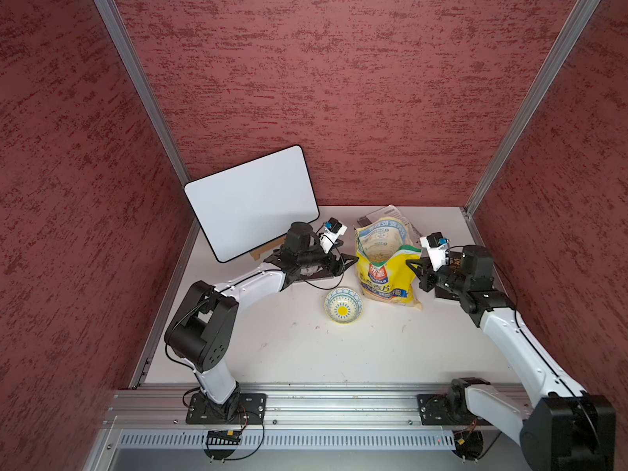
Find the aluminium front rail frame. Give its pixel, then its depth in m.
(433, 418), 0.735 m
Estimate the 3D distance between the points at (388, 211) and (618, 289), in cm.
71.8
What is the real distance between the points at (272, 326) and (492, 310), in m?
0.62
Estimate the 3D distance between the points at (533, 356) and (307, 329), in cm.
58.7
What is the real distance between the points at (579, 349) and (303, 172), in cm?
95.7
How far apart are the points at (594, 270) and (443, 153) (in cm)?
57.4
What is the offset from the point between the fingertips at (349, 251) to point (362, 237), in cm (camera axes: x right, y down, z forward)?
3.5, -4.1, -0.8
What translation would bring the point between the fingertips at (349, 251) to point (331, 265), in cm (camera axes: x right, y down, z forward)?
-5.9, 3.5, -8.1
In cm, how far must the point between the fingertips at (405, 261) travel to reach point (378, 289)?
11.6
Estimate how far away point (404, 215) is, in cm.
119.5
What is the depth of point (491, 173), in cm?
111.0
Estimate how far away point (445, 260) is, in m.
0.71
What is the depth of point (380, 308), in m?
0.94
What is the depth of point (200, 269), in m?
1.02
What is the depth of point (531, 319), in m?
0.92
